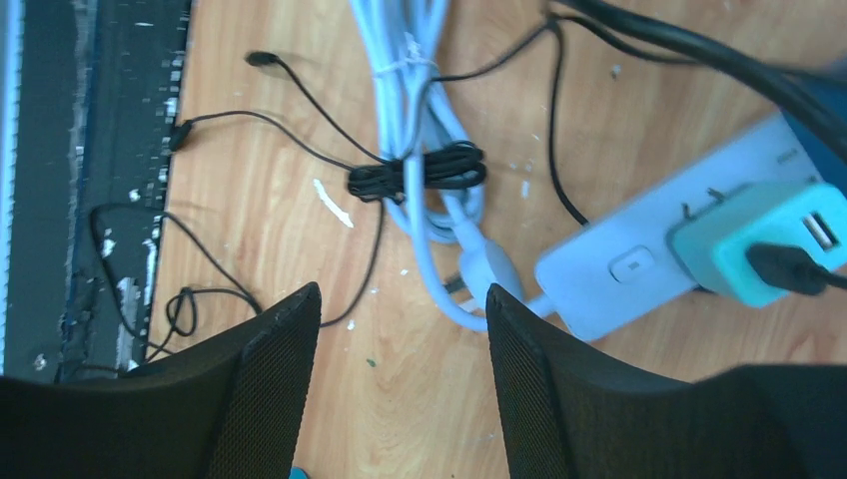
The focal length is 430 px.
[request] If someone blew on the black plug near (786,268) from the side facing away from the middle of the photo, which way would it drift in the image, left or right?
Options: right | left
[reply] left
[request] With the gripper at the image centre, which of its sides is less likely to bump the black plug near (786,268), left or right?
Options: left | right
[reply] left
